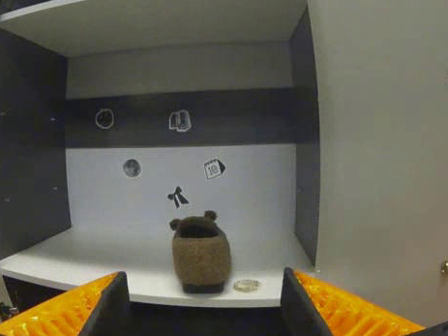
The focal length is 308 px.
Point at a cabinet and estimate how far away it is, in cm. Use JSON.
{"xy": [165, 10], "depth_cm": 43.1}
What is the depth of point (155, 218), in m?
0.603
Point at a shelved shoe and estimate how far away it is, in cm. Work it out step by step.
Pixel: (200, 253)
Endpoints: (172, 256), (231, 250)
Size in the image = √((231 - 172)² + (256 - 250)²) = 59 px
Real size ≈ 7.7 cm
Distance = focal length × real size / size in the image = 308 × 7.7 / 59 = 40.2 cm
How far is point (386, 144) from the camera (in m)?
0.178
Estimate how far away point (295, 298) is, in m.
0.117
